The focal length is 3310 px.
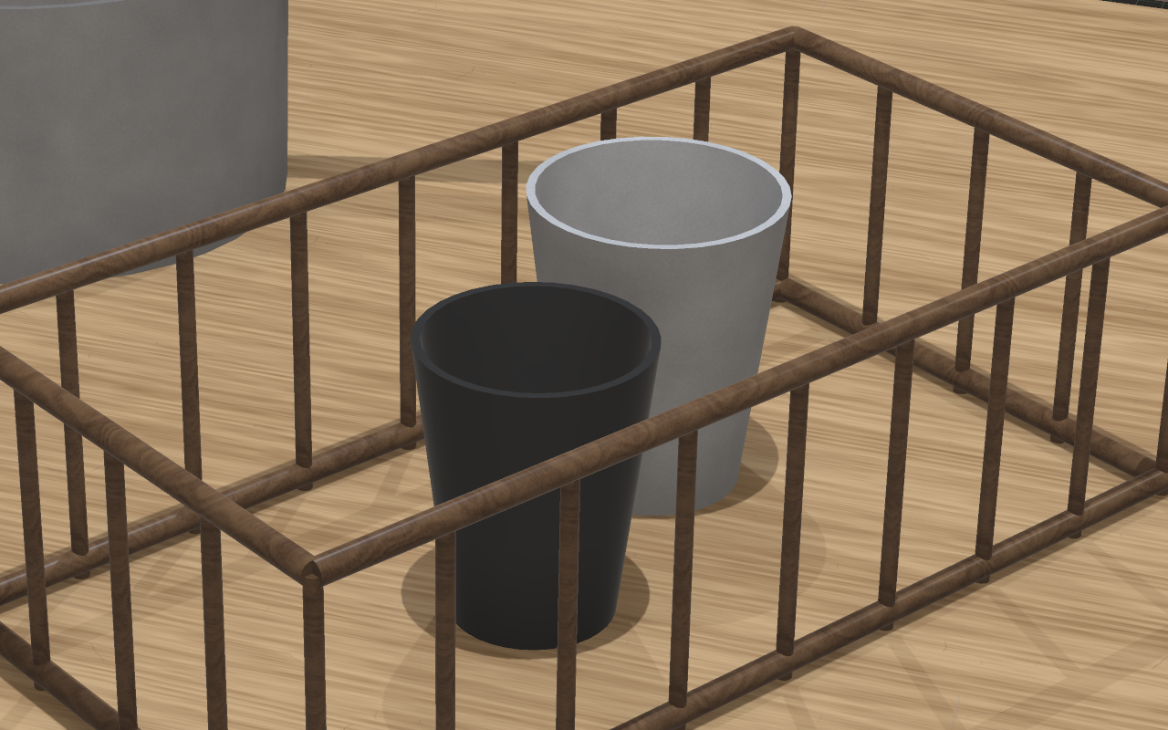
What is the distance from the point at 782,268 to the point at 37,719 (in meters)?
0.381

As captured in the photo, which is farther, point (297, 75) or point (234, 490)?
point (297, 75)

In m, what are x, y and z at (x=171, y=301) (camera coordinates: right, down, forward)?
(-0.158, -0.024, 1.269)

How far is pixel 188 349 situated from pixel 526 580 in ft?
0.458

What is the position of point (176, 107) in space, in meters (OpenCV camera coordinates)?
(-0.156, -0.099, 1.267)

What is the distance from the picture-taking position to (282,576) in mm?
1095

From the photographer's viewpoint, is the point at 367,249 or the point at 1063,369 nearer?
the point at 1063,369

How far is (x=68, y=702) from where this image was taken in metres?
1.015

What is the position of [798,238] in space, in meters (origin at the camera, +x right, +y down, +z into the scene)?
(0.086, -0.051, 1.329)

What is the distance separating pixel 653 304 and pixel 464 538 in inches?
4.11

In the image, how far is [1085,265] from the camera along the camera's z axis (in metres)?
1.068

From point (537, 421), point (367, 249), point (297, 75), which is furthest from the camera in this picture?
point (297, 75)

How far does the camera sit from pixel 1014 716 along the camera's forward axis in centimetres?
103.0

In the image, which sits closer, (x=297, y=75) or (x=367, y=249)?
(x=367, y=249)

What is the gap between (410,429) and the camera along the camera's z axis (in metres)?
1.167

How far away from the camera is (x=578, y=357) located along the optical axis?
1.074m

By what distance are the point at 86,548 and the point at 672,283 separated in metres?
0.211

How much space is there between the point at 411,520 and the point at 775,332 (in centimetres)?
37.4

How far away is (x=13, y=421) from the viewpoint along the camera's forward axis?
1.184 metres

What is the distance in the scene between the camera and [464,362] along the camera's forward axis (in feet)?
3.503

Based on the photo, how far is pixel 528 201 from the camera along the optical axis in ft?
3.617

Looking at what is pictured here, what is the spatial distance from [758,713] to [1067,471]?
0.635 feet

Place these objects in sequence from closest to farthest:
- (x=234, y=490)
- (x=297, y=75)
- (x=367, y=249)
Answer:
1. (x=234, y=490)
2. (x=367, y=249)
3. (x=297, y=75)
